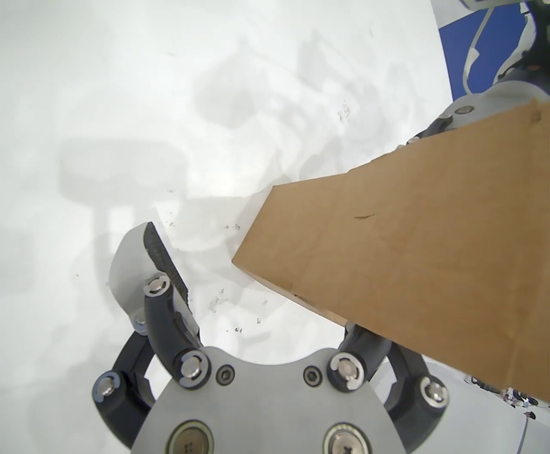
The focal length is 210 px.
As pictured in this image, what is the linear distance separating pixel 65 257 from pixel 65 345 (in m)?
0.06

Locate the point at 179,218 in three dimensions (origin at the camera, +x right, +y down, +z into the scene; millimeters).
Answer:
(-64, -10, 148)

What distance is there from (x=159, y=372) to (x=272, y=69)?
266 mm

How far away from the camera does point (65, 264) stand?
0.12 meters

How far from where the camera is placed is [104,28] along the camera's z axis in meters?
0.11

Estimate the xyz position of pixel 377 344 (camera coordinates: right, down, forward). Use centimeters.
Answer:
(3.7, 3.7, 6.7)

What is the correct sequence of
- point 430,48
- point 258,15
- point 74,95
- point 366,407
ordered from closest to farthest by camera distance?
point 366,407 → point 74,95 → point 258,15 → point 430,48

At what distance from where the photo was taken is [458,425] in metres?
0.23

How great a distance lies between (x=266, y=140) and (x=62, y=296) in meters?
0.18

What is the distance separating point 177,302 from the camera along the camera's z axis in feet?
0.26

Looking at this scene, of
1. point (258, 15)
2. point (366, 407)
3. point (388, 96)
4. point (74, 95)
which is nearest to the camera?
point (366, 407)

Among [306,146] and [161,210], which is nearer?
[161,210]

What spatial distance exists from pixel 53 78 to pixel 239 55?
12.8cm

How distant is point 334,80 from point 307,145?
0.298 feet

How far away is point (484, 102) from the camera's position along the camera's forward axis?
126mm

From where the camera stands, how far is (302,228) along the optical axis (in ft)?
0.42

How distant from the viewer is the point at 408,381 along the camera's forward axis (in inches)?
2.58

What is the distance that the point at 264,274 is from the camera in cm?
13.1

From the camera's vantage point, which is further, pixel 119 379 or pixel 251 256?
pixel 251 256

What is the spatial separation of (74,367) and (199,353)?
0.13 metres

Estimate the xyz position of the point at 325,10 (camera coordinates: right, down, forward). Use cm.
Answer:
(6.4, -24.4, 20.9)

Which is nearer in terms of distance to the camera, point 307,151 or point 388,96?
point 307,151

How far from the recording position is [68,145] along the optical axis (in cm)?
11.0
